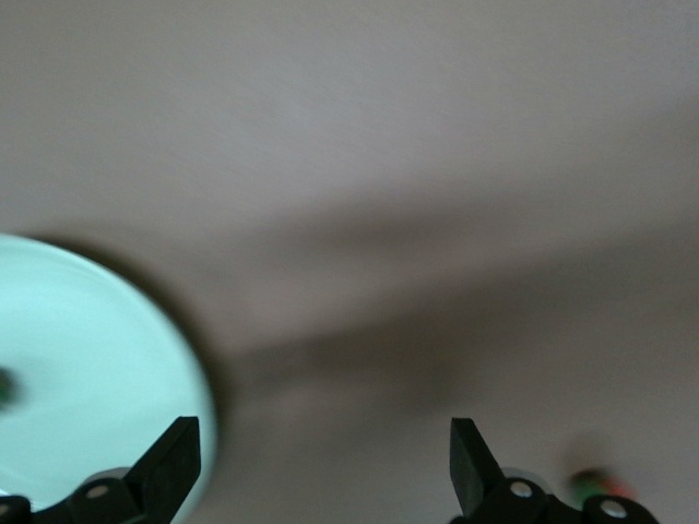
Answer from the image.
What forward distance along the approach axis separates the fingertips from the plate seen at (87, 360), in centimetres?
about 7.9 cm
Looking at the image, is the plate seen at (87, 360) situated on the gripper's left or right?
left
